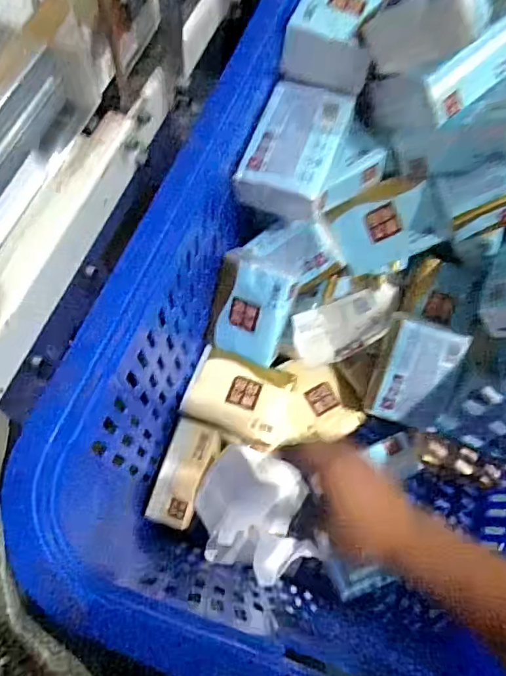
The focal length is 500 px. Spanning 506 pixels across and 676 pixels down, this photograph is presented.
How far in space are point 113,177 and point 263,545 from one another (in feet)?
1.34

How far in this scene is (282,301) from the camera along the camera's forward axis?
1.888 feet

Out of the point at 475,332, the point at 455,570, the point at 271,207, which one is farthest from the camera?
the point at 475,332

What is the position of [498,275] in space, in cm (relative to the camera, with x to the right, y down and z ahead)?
(26.7, -6.7, 54.8)

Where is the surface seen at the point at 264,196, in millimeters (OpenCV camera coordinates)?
(11, -140, 500)

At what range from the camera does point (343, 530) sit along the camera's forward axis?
353 millimetres

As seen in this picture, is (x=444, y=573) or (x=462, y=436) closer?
(x=444, y=573)

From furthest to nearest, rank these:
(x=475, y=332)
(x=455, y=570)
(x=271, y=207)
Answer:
(x=475, y=332), (x=271, y=207), (x=455, y=570)

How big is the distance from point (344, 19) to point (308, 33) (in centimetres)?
3.7

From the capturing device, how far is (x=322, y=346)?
59.2 cm

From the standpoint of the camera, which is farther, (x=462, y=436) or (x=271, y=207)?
(x=462, y=436)

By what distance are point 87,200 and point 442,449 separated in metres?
0.50

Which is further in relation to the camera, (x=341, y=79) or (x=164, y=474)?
(x=164, y=474)

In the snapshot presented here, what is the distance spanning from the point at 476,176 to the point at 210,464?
1.362 feet

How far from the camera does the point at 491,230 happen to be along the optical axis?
1.777 ft

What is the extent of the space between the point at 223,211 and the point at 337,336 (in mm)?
202

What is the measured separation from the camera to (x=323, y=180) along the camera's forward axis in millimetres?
489

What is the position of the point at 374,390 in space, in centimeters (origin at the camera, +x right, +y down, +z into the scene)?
(14.7, 6.4, 60.8)

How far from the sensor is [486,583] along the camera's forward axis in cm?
30.4

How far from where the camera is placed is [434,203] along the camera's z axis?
538 mm

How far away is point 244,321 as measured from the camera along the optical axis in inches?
23.22

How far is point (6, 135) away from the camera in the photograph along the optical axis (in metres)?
0.34

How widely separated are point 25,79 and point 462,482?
24.65 inches
